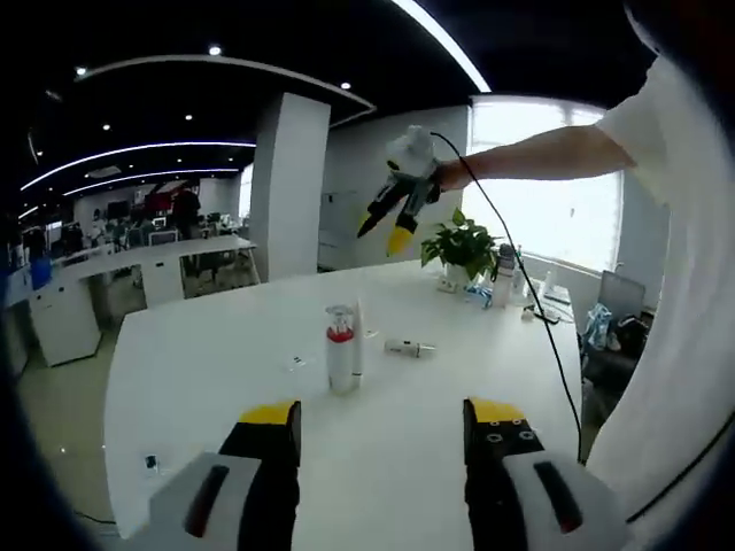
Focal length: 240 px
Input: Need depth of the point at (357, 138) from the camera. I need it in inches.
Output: Maybe 120 in.
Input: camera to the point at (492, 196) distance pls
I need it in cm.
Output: It's roughly 218 cm from the lens.
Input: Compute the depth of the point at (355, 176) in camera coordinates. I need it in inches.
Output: Its depth is about 126 in.
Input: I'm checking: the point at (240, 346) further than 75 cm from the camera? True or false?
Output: False
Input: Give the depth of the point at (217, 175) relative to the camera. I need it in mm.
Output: 4737 mm or so.
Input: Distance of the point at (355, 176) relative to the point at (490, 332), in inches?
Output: approx 123 in
